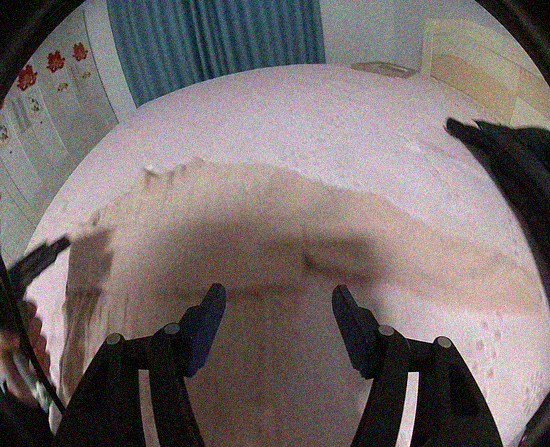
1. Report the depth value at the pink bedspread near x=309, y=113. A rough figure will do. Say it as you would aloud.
forty-three centimetres
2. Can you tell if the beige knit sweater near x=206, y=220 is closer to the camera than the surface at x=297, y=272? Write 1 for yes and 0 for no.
0
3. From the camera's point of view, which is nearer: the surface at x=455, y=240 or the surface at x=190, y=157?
the surface at x=455, y=240
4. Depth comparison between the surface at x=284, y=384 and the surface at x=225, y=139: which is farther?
the surface at x=225, y=139
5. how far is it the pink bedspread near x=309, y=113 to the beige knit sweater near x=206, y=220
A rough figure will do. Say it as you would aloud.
thirty-six centimetres
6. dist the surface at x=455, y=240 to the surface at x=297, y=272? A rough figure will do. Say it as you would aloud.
twenty centimetres
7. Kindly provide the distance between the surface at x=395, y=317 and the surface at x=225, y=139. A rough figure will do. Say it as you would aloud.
forty-two centimetres
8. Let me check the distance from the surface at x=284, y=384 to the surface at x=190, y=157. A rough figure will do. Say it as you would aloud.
forty centimetres
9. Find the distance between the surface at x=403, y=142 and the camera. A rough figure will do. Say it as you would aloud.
thirty-three centimetres
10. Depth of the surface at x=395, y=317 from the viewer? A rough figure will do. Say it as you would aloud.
sixteen centimetres
